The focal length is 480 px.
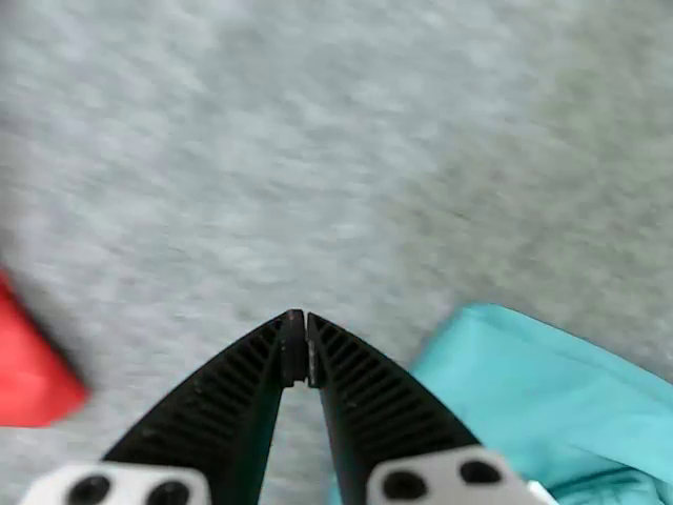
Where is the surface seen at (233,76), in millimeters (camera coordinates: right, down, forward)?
(-29, -56, 158)

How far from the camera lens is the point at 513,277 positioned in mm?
191

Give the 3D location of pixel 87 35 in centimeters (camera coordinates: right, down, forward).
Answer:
(-7.4, -6.7, 15.1)

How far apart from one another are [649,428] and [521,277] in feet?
0.327

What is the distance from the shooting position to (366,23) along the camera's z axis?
0.156 meters

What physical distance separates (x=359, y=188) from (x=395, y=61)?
0.146ft

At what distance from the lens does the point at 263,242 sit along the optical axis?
0.177 metres

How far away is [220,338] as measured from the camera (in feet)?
0.620

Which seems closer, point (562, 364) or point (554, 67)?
point (554, 67)

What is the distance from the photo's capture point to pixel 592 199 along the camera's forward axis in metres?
0.183

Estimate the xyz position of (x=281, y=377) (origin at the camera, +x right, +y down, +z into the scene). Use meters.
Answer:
(-0.010, 0.032, 0.115)

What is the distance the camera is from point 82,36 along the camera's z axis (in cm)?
15.1

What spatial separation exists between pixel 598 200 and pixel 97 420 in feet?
0.713

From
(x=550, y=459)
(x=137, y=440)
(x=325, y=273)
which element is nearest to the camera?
(x=137, y=440)

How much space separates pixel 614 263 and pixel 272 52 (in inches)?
6.10

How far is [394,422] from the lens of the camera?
8.8cm

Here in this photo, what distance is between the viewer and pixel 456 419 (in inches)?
3.51

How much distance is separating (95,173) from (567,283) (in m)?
0.183

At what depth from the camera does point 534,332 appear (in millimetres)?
197

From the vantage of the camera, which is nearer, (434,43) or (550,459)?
(434,43)

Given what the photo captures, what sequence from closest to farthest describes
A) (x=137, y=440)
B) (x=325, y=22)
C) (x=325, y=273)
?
(x=137, y=440)
(x=325, y=22)
(x=325, y=273)

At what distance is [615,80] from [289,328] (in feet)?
0.475

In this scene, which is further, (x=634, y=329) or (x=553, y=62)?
(x=634, y=329)
